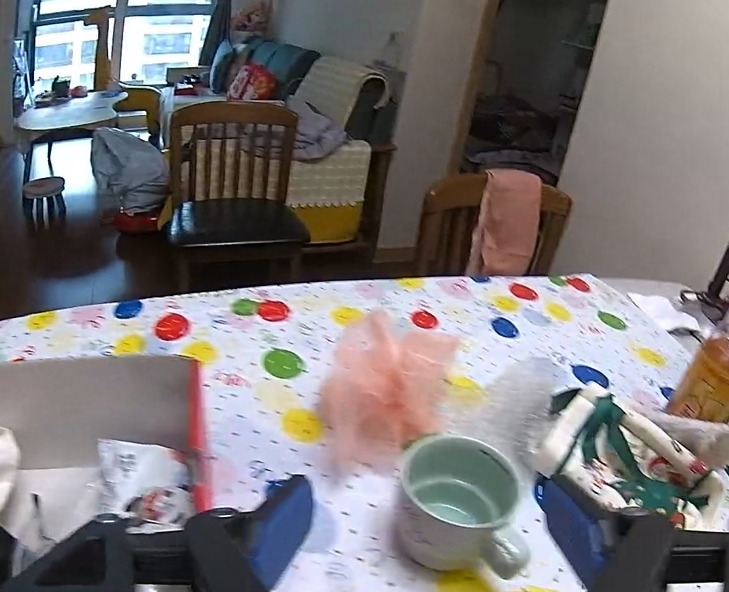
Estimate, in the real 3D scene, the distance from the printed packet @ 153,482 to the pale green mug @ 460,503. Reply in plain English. The real-world distance between the printed packet @ 153,482 and the pale green mug @ 460,503 is approximately 23.9 centimetres.
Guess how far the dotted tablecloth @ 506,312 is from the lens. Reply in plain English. Relative to the camera, the dotted tablecloth @ 506,312 sits at a depth of 70.6 centimetres.
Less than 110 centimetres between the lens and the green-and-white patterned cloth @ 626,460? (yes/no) yes
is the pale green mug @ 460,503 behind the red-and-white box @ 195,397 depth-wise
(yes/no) yes
